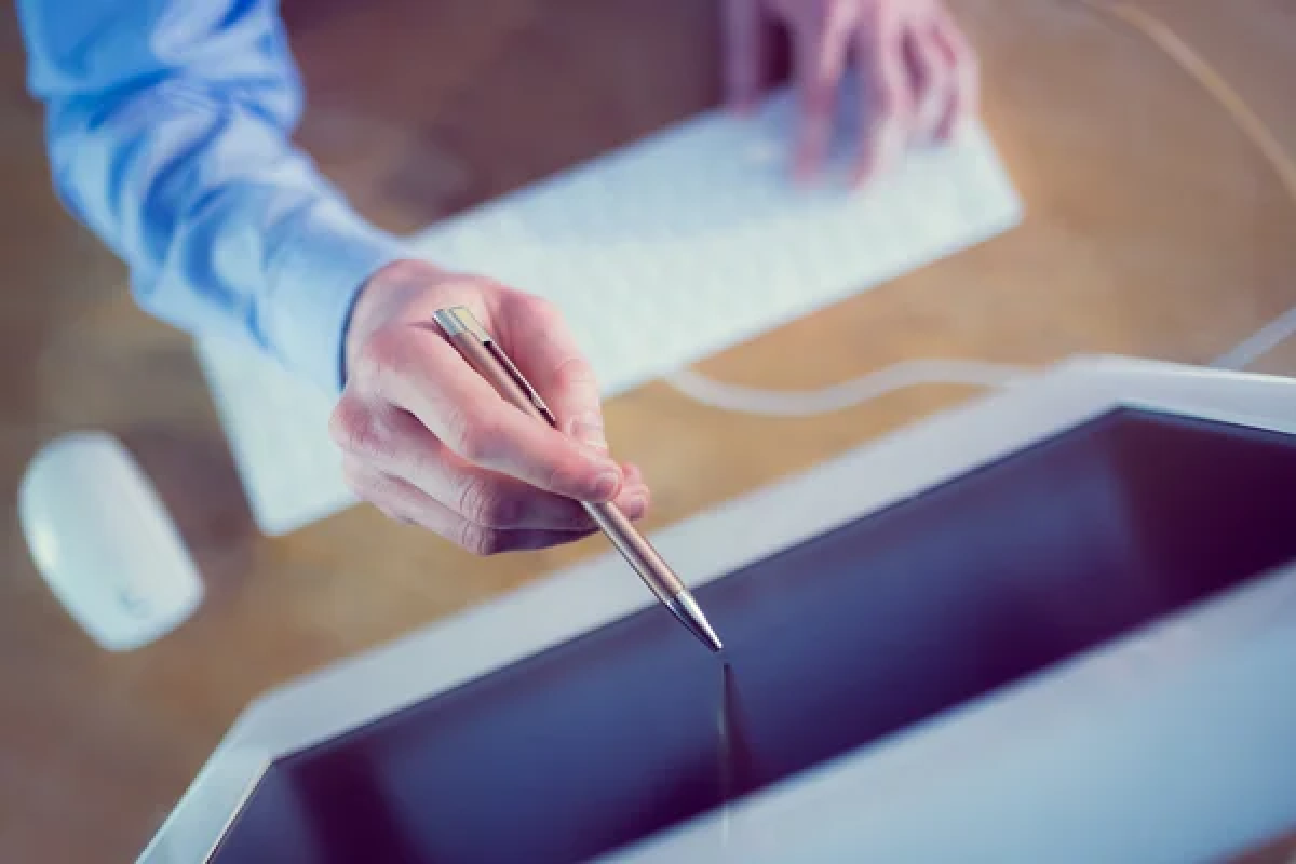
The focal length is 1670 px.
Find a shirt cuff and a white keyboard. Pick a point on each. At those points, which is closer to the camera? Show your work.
Shirt cuff: at (322, 290), depth ≈ 65.5 cm
White keyboard: at (644, 268), depth ≈ 73.7 cm
Depths: 65.5 < 73.7
Answer: shirt cuff
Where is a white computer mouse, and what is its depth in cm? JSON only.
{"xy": [106, 541], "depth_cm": 69.2}
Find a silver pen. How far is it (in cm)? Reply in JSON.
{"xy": [601, 510], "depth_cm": 53.8}
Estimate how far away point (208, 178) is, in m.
0.70
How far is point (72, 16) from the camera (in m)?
0.68
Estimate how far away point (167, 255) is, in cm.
70.1
